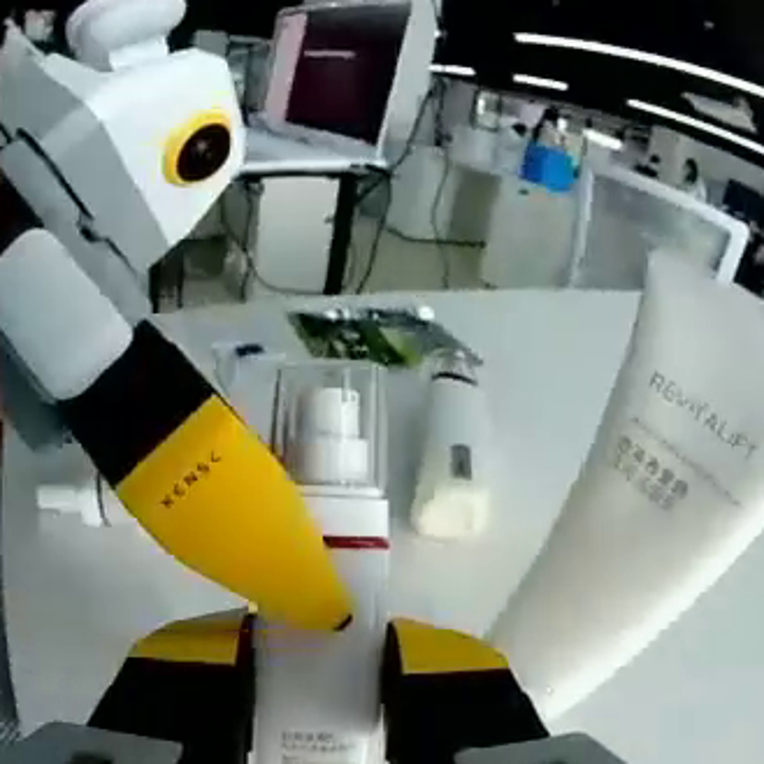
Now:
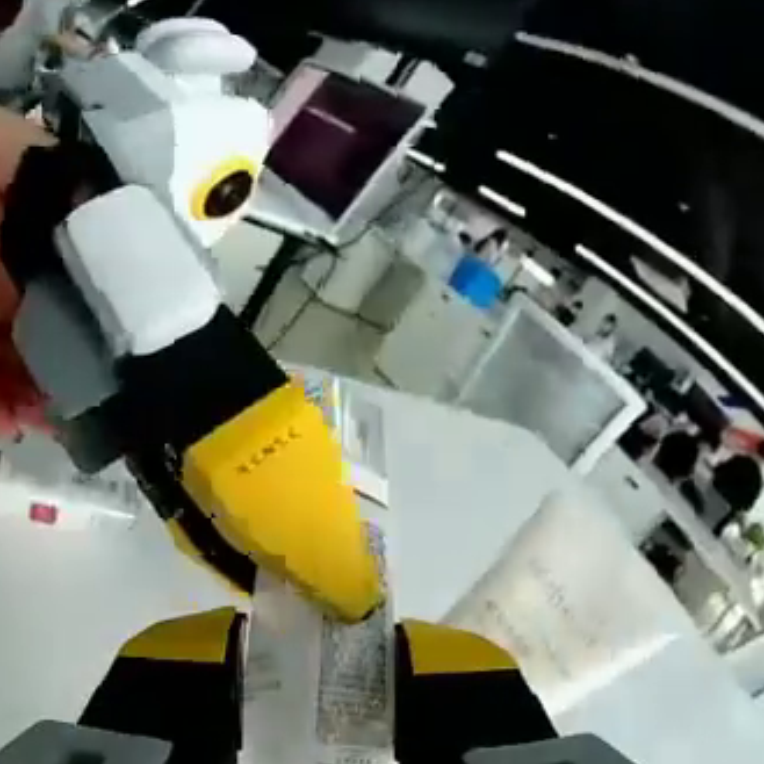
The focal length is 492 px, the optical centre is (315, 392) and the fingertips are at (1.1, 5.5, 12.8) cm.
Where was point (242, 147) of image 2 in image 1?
[204, 100]
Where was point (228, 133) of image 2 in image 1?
[181, 92]
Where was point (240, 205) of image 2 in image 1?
[224, 161]
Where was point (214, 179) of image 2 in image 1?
[182, 140]
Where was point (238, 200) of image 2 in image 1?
[219, 157]
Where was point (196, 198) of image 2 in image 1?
[167, 164]
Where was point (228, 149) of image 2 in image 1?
[188, 107]
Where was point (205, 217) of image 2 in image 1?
[184, 182]
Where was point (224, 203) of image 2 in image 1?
[203, 163]
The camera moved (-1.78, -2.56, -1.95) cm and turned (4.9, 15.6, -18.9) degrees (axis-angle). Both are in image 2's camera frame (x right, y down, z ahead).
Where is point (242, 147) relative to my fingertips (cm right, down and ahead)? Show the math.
Match in image 1: (204, 100)
Lens distortion: too large to triangulate
Depth by eye: about 14.6 cm
Right of the camera: about -2.4 cm
Down from the camera: about -8.1 cm
From the fingertips = (right, down, depth) - fingertips = (-2.4, -8.1, 14.6) - (1.1, 5.5, 12.8) = (-3.5, -13.6, 1.8) cm
Between the fingers? no
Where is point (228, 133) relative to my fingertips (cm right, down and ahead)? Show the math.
Match in image 1: (181, 92)
Lens distortion: too large to triangulate
Depth by eye: about 13.7 cm
Right of the camera: about -2.7 cm
Down from the camera: about -8.1 cm
From the fingertips = (right, down, depth) - fingertips = (-2.7, -8.1, 13.7) - (1.1, 5.5, 12.8) = (-3.8, -13.6, 0.9) cm
Between the fingers? no
